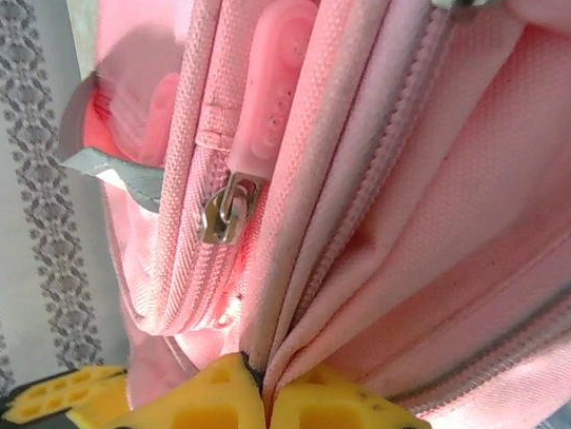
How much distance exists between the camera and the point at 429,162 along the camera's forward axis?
75 millimetres

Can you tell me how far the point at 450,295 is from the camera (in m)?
0.088

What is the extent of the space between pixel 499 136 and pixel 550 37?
1.7 centimetres

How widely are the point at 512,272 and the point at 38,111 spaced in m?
0.706

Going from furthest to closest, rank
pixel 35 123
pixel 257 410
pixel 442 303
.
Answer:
pixel 35 123, pixel 442 303, pixel 257 410

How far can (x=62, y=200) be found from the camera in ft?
2.119

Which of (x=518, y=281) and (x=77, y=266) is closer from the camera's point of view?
(x=518, y=281)

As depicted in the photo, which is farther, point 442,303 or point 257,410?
point 442,303

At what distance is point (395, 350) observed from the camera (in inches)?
3.57

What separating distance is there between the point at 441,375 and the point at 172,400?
5.6cm

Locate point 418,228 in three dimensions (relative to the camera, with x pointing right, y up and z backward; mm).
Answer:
(25, -3, -80)

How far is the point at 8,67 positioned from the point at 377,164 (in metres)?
0.704

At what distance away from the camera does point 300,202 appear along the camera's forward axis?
0.076m

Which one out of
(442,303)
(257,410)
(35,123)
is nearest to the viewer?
(257,410)

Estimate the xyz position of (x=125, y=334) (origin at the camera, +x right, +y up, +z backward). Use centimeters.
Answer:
(-28.4, -21.4, -71.7)

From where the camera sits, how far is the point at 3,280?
0.592m

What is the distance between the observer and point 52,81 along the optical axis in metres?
0.633

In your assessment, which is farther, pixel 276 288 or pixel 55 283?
pixel 55 283

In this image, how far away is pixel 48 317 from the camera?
63.4 centimetres

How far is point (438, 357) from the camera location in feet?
0.289

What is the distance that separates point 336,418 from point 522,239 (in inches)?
1.98

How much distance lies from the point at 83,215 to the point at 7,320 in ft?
0.635

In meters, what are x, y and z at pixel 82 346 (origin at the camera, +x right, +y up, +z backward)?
(-0.339, -0.220, -0.669)
